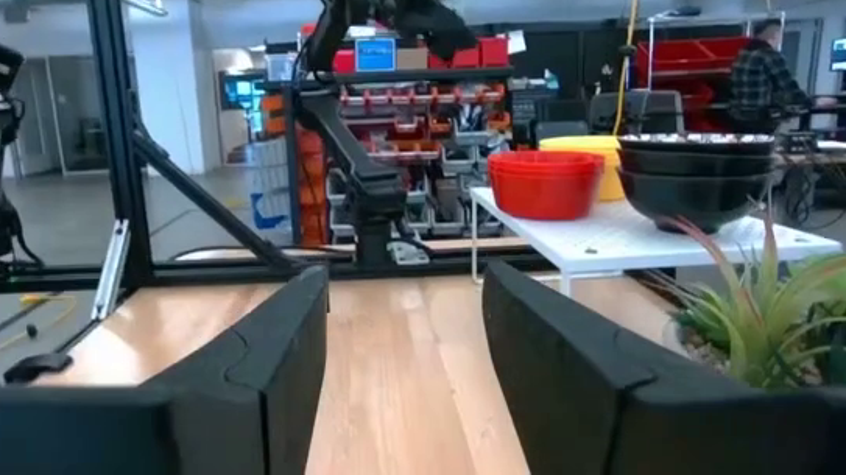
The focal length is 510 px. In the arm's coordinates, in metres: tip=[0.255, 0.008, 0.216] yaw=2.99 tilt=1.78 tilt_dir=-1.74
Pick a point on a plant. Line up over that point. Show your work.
Plant: pixel (764, 323)
Going straight down, the gripper lands: below the image
Error right in the image ≈ 0.180 m
Error up in the image ≈ 0.122 m
Image right, in the arm's axes = (cos(yaw), sin(yaw)) = (cos(2.99), sin(2.99)) = (-0.989, 0.151)
Image up, in the arm's axes = (-sin(yaw), cos(yaw)) = (-0.151, -0.989)
Move = error right × image right + error up × image up = 0.180 × (-0.989, 0.151) + 0.122 × (-0.151, -0.989) = (-0.196, -0.093) m
Goal = tip + move = (0.255, 0.008) + (-0.196, -0.093) = (0.059, -0.085) m
Length of the move = √((-0.196)² + (-0.093)²) = 0.217 m
Lined up before the move (within 0.02 m)? 0.217 ≥ 0.02, so no
